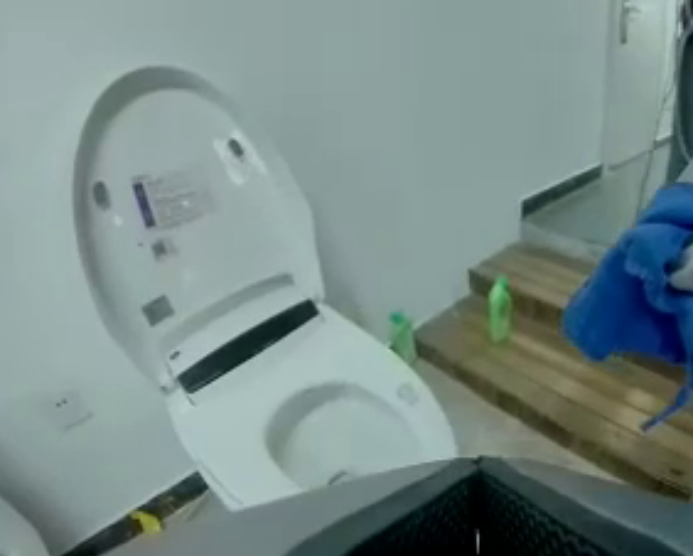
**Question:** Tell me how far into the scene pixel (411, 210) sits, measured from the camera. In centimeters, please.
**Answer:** Pixel (411, 210) sits about 119 centimeters away.

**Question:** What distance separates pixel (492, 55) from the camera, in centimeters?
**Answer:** Pixel (492, 55) sits about 113 centimeters away.

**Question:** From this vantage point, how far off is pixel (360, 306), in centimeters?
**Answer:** Estimated at 120 centimeters.

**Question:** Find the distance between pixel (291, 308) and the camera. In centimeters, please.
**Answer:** About 84 centimeters.

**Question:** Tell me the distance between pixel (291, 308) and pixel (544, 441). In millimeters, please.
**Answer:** My estimate is 803 millimeters.

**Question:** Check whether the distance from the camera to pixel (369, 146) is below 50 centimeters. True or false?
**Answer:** false

